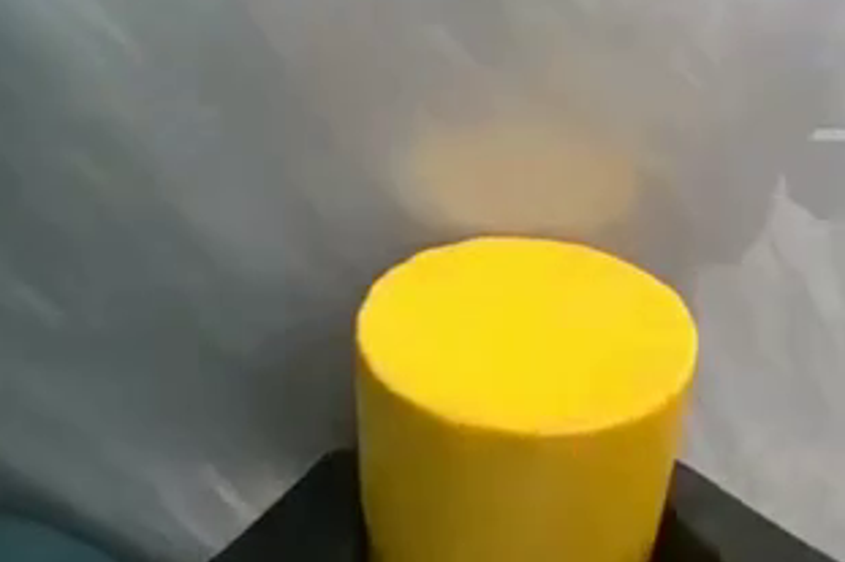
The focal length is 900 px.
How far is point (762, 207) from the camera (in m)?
0.09
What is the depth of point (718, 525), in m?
0.08
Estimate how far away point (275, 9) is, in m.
0.08
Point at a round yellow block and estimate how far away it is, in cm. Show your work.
Position in the image: (528, 343)
Edge pixels: (370, 529), (656, 529)
Apparent size = 656 - 370 = 286 px
Actual size ≈ 2.6 cm
Distance = focal length * actual size / apparent size = 900 * 2.6 / 286 = 8.2 cm
